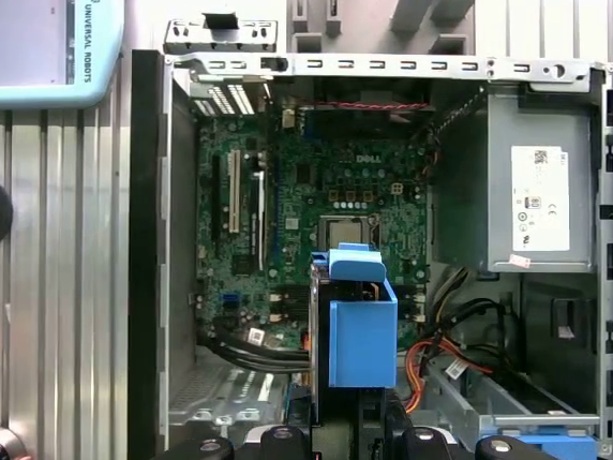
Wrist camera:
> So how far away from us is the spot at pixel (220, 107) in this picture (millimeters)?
422 mm.
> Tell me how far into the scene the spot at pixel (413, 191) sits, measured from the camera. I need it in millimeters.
450 mm.
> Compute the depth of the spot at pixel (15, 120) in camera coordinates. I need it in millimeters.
477 mm.
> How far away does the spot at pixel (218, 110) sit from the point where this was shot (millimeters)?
430 mm.
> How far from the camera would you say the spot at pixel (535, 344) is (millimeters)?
420 mm.
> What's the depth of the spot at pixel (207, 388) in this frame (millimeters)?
377 mm.
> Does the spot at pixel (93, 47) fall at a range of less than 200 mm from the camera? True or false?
False.
